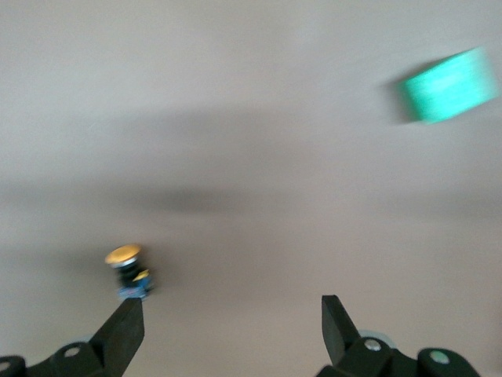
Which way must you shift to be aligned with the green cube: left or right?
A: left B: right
B
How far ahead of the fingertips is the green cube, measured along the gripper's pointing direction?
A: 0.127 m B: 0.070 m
A
